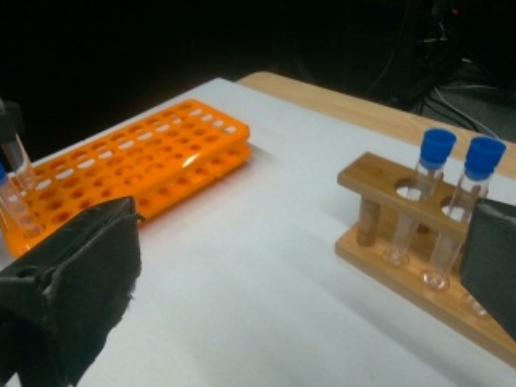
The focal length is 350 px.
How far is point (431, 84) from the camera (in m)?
1.729
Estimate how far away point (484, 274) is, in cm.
8.0
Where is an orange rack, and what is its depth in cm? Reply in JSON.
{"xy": [165, 155], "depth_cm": 35.5}
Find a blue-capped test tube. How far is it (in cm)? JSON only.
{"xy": [439, 141], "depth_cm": 18.6}
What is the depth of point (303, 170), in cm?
38.7
